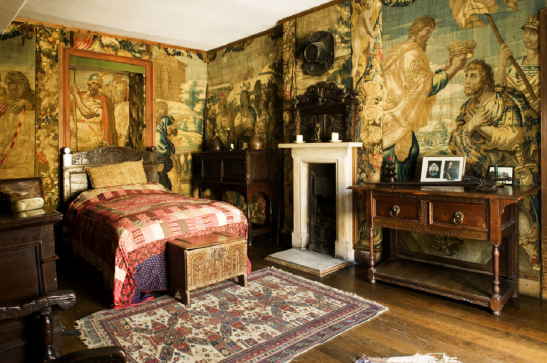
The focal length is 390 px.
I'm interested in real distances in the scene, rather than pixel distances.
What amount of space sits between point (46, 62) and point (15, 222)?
4.22 meters

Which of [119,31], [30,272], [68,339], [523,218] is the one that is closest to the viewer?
[30,272]

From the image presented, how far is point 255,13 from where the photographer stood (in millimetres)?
4828

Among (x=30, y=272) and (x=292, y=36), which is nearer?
(x=30, y=272)

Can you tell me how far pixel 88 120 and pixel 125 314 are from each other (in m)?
3.67

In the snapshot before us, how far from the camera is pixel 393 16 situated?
13.5 feet

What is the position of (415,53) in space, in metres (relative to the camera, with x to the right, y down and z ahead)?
(1.46, -1.32, 3.98)

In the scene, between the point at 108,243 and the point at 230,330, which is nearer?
the point at 230,330

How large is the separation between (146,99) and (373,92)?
11.8ft

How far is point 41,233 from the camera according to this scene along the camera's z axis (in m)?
1.89

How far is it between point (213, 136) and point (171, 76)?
119cm

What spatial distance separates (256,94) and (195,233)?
2803mm

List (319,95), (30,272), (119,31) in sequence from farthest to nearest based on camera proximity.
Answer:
1. (119,31)
2. (319,95)
3. (30,272)

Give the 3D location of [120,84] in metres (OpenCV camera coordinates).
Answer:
(-2.42, -1.54, 6.12)

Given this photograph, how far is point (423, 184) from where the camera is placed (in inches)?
139

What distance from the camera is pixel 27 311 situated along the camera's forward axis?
1639 millimetres

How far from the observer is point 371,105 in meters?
4.27

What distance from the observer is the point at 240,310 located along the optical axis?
10.4ft

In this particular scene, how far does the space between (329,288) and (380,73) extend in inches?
92.0

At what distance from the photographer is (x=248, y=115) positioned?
6.02 metres

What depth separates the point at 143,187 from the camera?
5277 mm

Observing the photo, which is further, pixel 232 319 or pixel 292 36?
pixel 292 36

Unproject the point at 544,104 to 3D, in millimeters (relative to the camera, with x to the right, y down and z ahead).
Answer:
(2245, -639, 3209)
